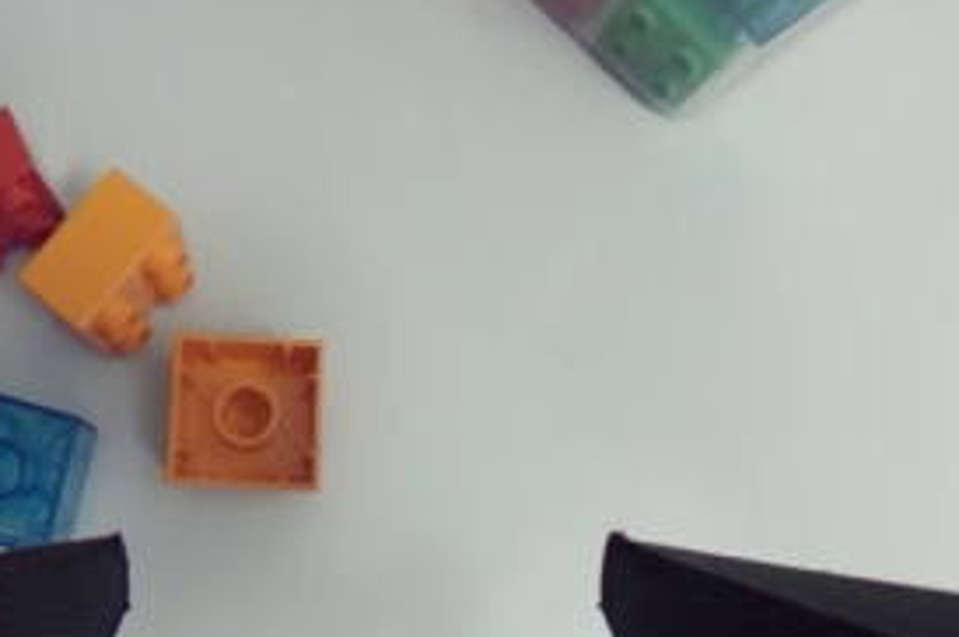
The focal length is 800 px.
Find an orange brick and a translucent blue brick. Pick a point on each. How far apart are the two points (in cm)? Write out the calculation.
Orange brick: at (106, 271), depth ≈ 15.6 cm
Translucent blue brick: at (5, 481), depth ≈ 15.5 cm
Offset across the image ≈ 5.0 cm
Depth offset = 15.6 - 15.5 = 0.1 cm
Distance = sqrt(offset across the image^2 + depth offset^2) = sqrt(5.0^2 + 0.1^2) = 5.0 cm
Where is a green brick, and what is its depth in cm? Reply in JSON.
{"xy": [666, 43], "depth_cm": 18.8}
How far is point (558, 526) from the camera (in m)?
0.188
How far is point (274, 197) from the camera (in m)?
0.197
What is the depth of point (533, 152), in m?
0.208
